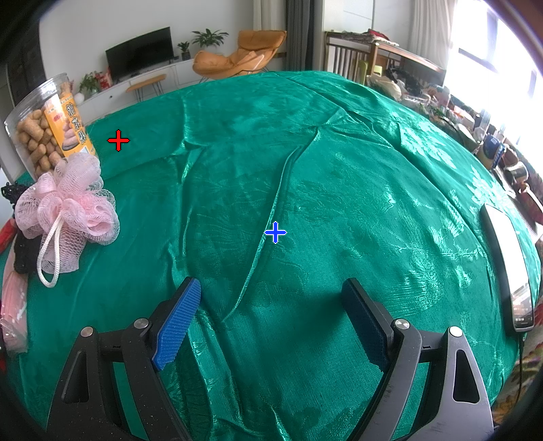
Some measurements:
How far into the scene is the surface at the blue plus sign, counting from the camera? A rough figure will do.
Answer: Looks like 14 cm.
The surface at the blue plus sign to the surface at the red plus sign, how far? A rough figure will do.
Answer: That's roughly 30 cm.
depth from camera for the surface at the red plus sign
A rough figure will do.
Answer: About 25 cm.
